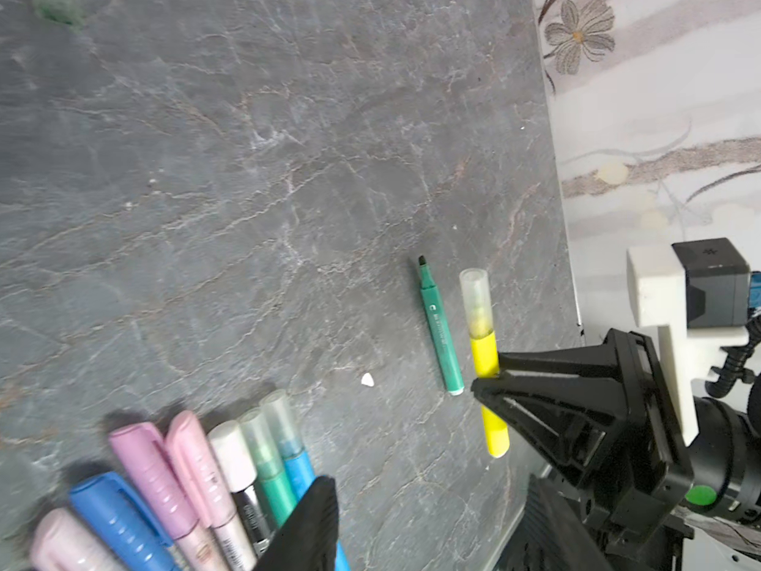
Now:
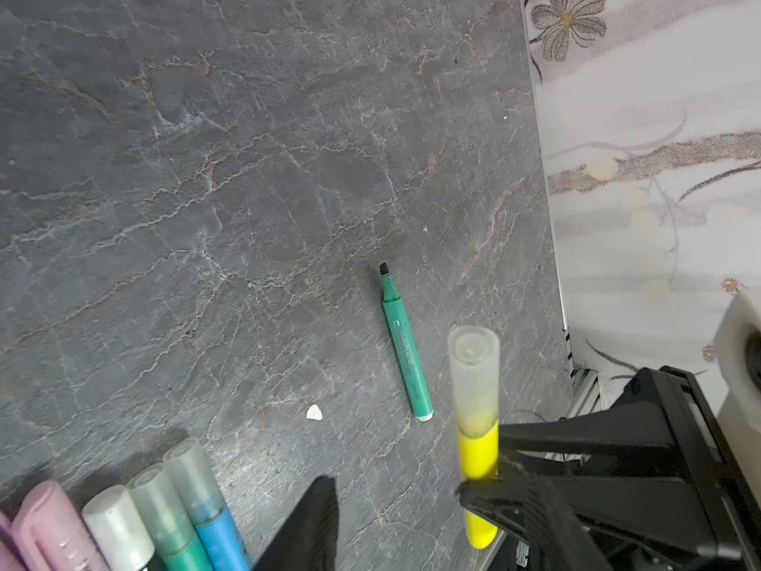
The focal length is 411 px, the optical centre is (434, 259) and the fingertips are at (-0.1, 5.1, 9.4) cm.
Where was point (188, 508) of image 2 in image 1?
[279, 444]
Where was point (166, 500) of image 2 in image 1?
[263, 436]
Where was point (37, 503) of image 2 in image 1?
[182, 426]
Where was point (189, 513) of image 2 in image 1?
[280, 448]
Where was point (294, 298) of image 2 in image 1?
[351, 282]
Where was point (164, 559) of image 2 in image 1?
[263, 482]
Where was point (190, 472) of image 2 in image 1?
[280, 416]
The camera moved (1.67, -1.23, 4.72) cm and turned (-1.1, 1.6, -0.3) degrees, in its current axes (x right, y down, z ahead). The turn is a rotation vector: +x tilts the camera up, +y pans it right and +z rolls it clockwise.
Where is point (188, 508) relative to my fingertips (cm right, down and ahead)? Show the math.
Match in image 1: (279, 444)
Lens distortion: small
With the camera's turn undone = (279, 444) rotated by (1.1, -1.6, 0.3) degrees = (266, 436)
Parallax in x = 266 - 188 = 78 px
Pixels from centre = 266 - 434 = -168 px
Depth = (focal length · move right - pixels from centre · move ahead) / parallax = (411 · 1.67 - (-168) · 4.72) / 78 = (686.37 - (-792.96)) / 78 = 1479.33 / 78 = 19.0 cm
Right of the camera ≈ -11.4 cm
Down from the camera ≈ 10.8 cm
From the fingertips = (right, down, depth) - fingertips = (-11.4, 10.8, 19.0) - (-0.1, 5.1, 9.4) = (-11.3, 5.7, 9.6) cm
Would the fingertips close on that exact spot? no
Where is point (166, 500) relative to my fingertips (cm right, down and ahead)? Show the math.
Match in image 1: (263, 436)
Lens distortion: small
With the camera's turn undone = (263, 436) rotated by (1.1, -1.6, 0.3) degrees = (250, 428)
Parallax in x = 250 - 166 = 84 px
Pixels from centre = 250 - 434 = -184 px
Depth = (focal length · move right - pixels from centre · move ahead) / parallax = (411 · 1.67 - (-184) · 4.72) / 84 = (686.37 - (-868.48)) / 84 = 1554.85 / 84 = 18.5 cm
Right of the camera ≈ -12.2 cm
Down from the camera ≈ 10.2 cm
From the fingertips = (right, down, depth) - fingertips = (-12.2, 10.2, 18.5) - (-0.1, 5.1, 9.4) = (-12.1, 5.1, 9.1) cm
Would the fingertips close on that exact spot? no
